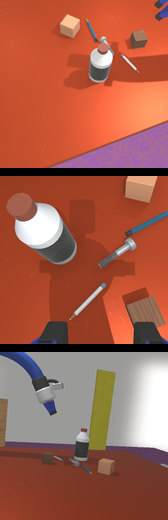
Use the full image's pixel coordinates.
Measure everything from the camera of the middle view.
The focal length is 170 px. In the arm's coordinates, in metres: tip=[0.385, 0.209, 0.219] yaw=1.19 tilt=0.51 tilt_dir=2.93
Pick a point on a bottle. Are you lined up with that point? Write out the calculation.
Bottle: at (42, 229)
Where the gripper would land: (111, 317)
Error right in the image ≈ -0.083 m
Error up in the image ≈ 0.111 m
Image right, in the arm's axes = (cos(yaw), sin(yaw)) = (cos(1.19), sin(1.19)) = (0.372, 0.928)
Image up, in the arm's axes = (-sin(yaw), cos(yaw)) = (-0.928, 0.372)
Move = error right × image right + error up × image up = -0.083 × (0.372, 0.928) + 0.111 × (-0.928, 0.372) = (-0.134, -0.036) m
New position = tip + move = (0.385, 0.209) + (-0.134, -0.036) = (0.251, 0.173) m
Length of the move = √((-0.134)² + (-0.036)²) = 0.139 m
Lined up (within 0.02 m)? 0.139 ≥ 0.02, so no
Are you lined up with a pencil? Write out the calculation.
Pencil: at (88, 300)
Where the gripper would land: (111, 317)
Error right in the image ≈ -0.039 m
Error up in the image ≈ 0.028 m
Image right, in the arm's axes = (cos(yaw), sin(yaw)) = (cos(1.19), sin(1.19)) = (0.372, 0.928)
Image up, in the arm's axes = (-sin(yaw), cos(yaw)) = (-0.928, 0.372)
Move = error right × image right + error up × image up = -0.039 × (0.372, 0.928) + 0.028 × (-0.928, 0.372) = (-0.040, -0.026) m
New position = tip + move = (0.385, 0.209) + (-0.040, -0.026) = (0.345, 0.183) m
Length of the move = √((-0.040)² + (-0.026)²) = 0.048 m
Lined up (within 0.02 m)? 0.048 ≥ 0.02, so no
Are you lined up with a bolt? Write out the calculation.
Bolt: at (119, 252)
Where the gripper would land: (111, 317)
Error right in the image ≈ 0.015 m
Error up in the image ≈ 0.111 m
Image right, in the arm's axes = (cos(yaw), sin(yaw)) = (cos(1.19), sin(1.19)) = (0.372, 0.928)
Image up, in the arm's axes = (-sin(yaw), cos(yaw)) = (-0.928, 0.372)
Move = error right × image right + error up × image up = 0.015 × (0.372, 0.928) + 0.111 × (-0.928, 0.372) = (-0.097, 0.055) m
New position = tip + move = (0.385, 0.209) + (-0.097, 0.055) = (0.288, 0.264) m
Length of the move = √((-0.097)² + 0.055²) = 0.112 m
Lined up (within 0.02 m)? 0.112 ≥ 0.02, so no
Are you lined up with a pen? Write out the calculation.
Pen: at (149, 222)
Where the gripper would land: (111, 317)
Error right in the image ≈ 0.072 m
Error up in the image ≈ 0.171 m
Image right, in the arm's axes = (cos(yaw), sin(yaw)) = (cos(1.19), sin(1.19)) = (0.372, 0.928)
Image up, in the arm's axes = (-sin(yaw), cos(yaw)) = (-0.928, 0.372)
Move = error right × image right + error up × image up = 0.072 × (0.372, 0.928) + 0.171 × (-0.928, 0.372) = (-0.132, 0.130) m
New position = tip + move = (0.385, 0.209) + (-0.132, 0.130) = (0.253, 0.339) m
Length of the move = √((-0.132)² + 0.130²) = 0.185 m
Lined up (within 0.02 m)? 0.185 ≥ 0.02, so no
